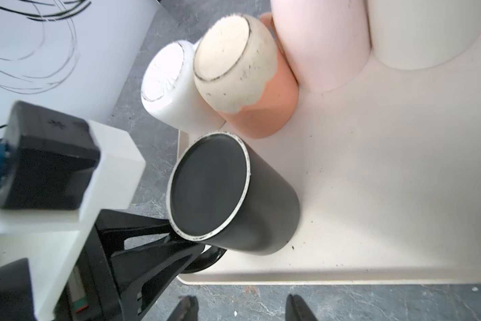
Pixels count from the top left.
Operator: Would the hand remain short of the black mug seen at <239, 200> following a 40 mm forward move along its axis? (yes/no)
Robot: yes
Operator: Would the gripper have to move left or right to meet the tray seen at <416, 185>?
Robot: For the tray seen at <416, 185>, it's right.
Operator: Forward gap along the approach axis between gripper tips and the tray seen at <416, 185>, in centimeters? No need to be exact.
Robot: Around 10 cm to go.
